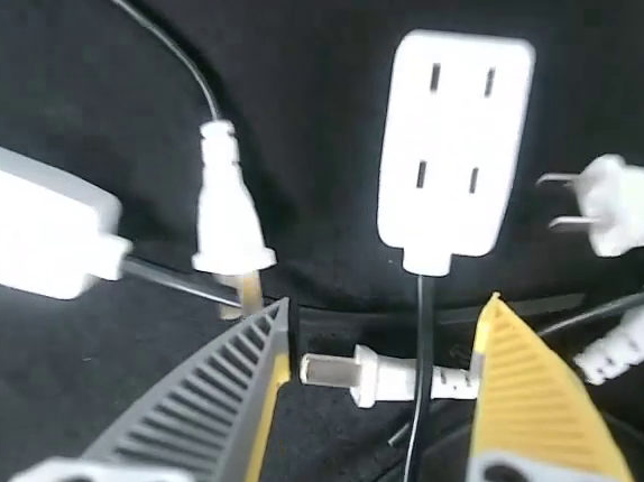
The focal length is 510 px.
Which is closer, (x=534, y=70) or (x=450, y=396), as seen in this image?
(x=534, y=70)

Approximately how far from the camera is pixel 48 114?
139mm

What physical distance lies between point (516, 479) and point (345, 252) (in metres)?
0.08

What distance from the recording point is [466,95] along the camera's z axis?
11.4 cm

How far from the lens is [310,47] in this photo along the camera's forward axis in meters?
0.13

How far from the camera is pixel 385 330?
0.15 m

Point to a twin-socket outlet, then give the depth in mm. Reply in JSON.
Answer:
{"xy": [453, 141], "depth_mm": 116}

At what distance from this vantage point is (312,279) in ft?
0.49

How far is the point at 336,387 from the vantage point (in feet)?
0.52

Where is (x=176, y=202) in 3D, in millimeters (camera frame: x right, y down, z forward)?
(-41, -11, 144)

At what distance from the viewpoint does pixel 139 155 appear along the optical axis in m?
0.14

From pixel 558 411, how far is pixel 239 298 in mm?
80

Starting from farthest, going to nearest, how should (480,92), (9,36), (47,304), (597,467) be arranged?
1. (47,304)
2. (9,36)
3. (480,92)
4. (597,467)

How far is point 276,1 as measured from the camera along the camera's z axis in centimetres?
12.8

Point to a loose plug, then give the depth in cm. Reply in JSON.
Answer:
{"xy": [373, 377], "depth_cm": 14.3}

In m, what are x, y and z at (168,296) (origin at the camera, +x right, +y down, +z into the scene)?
(-0.046, 0.017, 0.153)

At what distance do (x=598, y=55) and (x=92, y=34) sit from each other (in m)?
0.13

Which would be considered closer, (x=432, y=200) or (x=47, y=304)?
(x=432, y=200)

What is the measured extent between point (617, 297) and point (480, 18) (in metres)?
0.08
